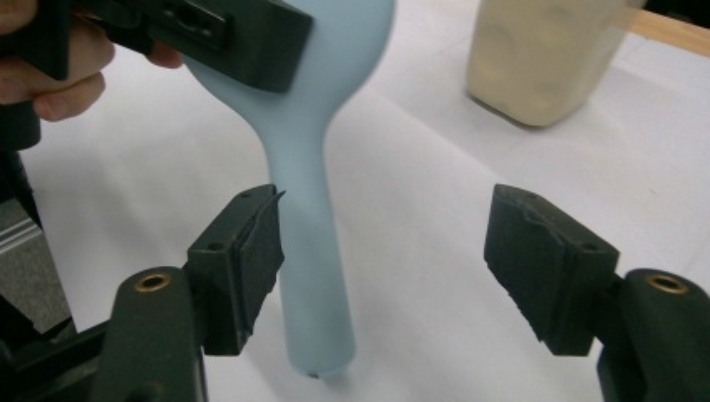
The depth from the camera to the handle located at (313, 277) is 135mm.
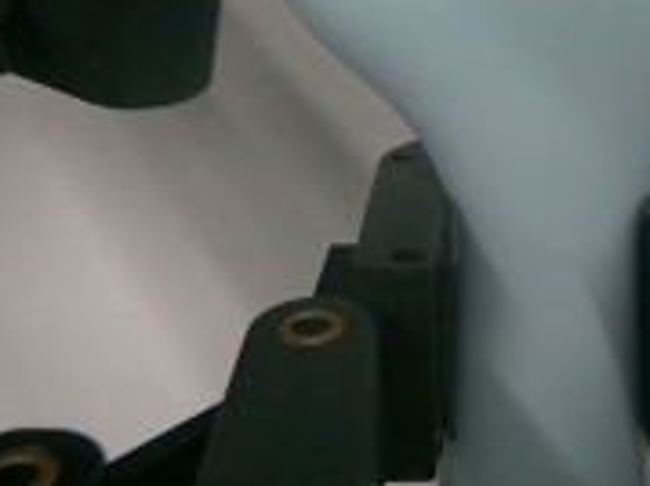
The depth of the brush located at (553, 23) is 67mm.
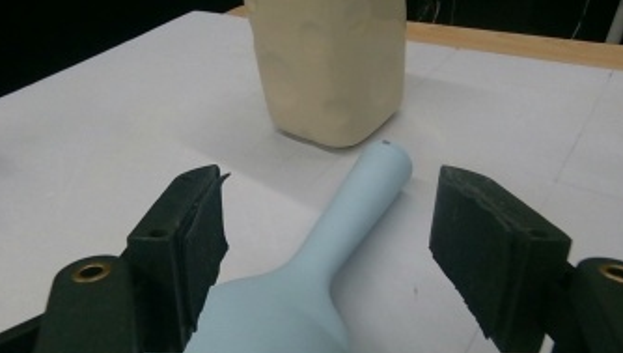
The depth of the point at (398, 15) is 253mm.
